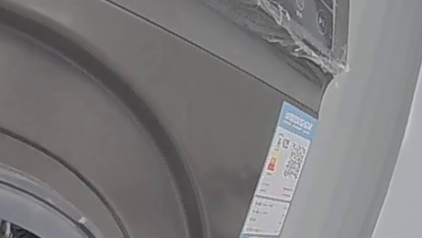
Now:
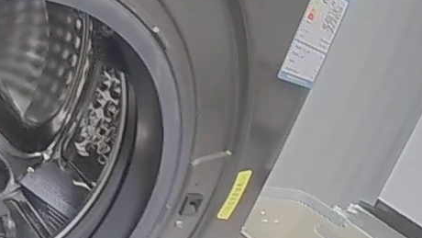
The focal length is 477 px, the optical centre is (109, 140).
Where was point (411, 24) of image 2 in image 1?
[361, 122]
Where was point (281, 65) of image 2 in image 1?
[241, 228]
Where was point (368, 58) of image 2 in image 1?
[323, 162]
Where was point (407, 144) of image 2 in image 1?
out of view
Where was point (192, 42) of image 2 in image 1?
[131, 222]
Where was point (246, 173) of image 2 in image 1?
out of view
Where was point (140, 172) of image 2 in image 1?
out of view
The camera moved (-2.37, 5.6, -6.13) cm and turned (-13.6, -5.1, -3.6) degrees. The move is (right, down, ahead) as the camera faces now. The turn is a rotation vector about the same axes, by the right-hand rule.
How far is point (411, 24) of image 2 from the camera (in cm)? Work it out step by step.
In image 1: (361, 122)
Lens distortion: too large to triangulate
Depth by eye ≈ 174.2 cm
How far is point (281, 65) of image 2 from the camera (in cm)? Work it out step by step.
In image 1: (241, 228)
Lens distortion: too large to triangulate
Depth by eye ≈ 40.4 cm
